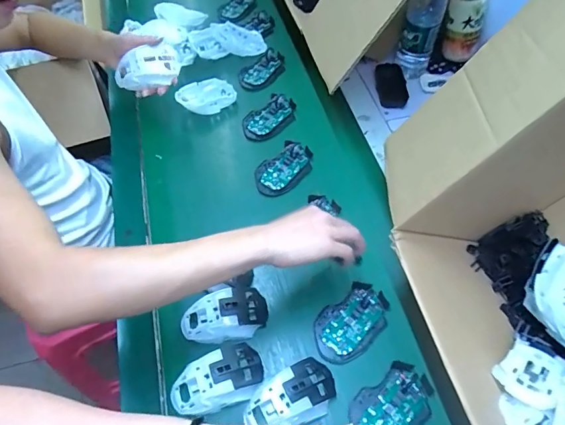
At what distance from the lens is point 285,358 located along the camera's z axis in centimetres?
55.3

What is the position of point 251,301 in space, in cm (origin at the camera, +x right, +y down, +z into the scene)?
(-4.3, 12.4, 57.9)

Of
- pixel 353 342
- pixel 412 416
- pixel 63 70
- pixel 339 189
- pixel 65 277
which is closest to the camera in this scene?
pixel 65 277

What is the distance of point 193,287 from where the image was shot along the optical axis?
444mm

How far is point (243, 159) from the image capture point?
0.748m

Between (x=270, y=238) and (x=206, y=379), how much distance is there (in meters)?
0.194

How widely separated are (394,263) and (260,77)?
483 millimetres

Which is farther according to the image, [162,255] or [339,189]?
[339,189]

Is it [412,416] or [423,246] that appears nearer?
[412,416]

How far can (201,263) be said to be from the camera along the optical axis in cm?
44.7

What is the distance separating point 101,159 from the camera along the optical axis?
37.56 inches

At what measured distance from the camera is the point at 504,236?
56.9cm

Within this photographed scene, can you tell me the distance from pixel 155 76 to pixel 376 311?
524 millimetres

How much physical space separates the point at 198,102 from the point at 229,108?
0.199ft

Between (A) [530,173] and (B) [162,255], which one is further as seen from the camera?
(A) [530,173]

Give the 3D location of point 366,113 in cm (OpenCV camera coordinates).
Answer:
(16.1, -18.8, 79.7)

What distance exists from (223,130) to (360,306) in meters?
0.429

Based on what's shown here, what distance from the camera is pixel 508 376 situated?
1.417ft

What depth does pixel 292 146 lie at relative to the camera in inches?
28.70

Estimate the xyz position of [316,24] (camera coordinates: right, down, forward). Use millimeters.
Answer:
(61, -335, 744)

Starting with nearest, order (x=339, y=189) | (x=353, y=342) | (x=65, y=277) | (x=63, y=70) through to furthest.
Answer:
(x=65, y=277), (x=353, y=342), (x=339, y=189), (x=63, y=70)

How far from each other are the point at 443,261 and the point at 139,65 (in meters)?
0.585

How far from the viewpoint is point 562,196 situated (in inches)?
21.68
